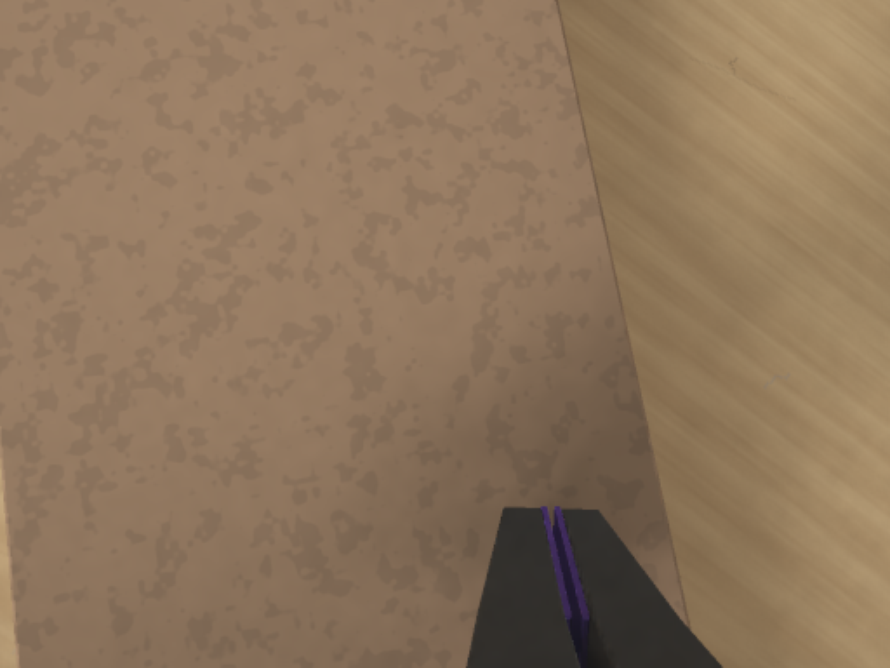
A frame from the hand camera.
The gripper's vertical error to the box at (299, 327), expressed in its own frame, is 2.9 centimetres up.
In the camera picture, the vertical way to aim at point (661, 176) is up.
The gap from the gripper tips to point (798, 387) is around 7.6 centimetres.
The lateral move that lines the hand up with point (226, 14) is 4.9 centimetres to the left.
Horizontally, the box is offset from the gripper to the left.
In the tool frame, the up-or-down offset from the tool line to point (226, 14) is 7.4 centimetres up.
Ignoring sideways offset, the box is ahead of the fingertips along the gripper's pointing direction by 1.0 centimetres.
